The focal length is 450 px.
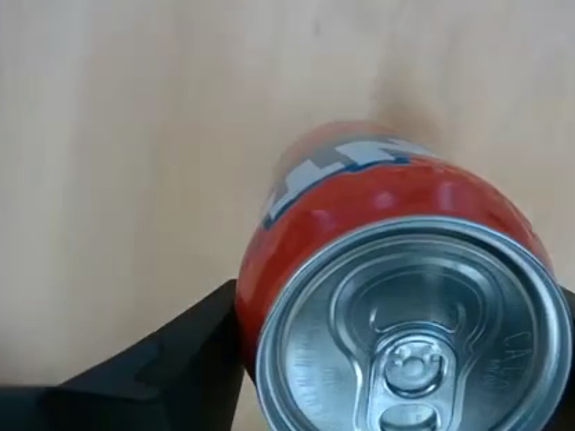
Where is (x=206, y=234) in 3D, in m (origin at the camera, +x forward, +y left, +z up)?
(0.230, 0.041, -0.010)

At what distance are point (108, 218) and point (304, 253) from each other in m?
0.188

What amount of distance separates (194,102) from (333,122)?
0.220 ft

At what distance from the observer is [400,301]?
0.233ft

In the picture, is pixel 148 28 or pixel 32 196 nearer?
pixel 148 28

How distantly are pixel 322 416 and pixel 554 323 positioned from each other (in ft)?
0.135

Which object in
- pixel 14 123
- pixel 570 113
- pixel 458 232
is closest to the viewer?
pixel 458 232

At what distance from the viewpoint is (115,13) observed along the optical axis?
211 mm

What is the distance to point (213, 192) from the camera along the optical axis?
0.225 meters

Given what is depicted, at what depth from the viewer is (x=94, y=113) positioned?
222 millimetres

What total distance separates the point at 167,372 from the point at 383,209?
39 mm

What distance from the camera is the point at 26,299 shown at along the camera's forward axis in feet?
0.810

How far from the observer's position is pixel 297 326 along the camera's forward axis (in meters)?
0.072

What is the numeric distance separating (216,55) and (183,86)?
0.84 inches

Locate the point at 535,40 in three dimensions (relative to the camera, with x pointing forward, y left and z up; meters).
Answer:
(0.196, -0.113, 0.079)

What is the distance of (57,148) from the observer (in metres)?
0.227

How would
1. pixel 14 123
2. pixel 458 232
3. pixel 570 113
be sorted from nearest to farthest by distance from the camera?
pixel 458 232 → pixel 570 113 → pixel 14 123

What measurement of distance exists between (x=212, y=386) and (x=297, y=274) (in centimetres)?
2.4

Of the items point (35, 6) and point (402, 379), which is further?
point (35, 6)

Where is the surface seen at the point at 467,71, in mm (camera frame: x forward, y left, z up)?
(201, -83, 67)

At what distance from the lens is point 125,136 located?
0.223m

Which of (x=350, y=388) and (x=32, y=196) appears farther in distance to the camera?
(x=32, y=196)

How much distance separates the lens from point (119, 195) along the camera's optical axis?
230 millimetres
